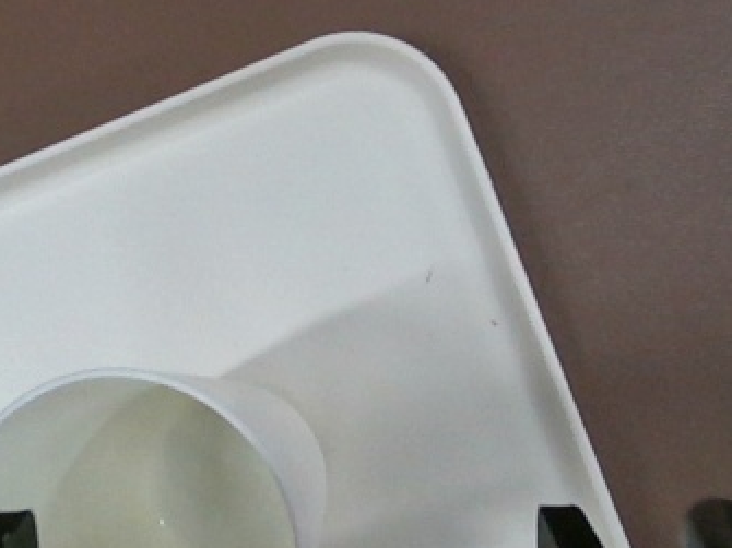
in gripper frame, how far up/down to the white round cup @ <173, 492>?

32 millimetres down

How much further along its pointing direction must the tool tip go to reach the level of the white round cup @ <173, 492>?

82 millimetres

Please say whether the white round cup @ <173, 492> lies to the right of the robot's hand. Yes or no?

No

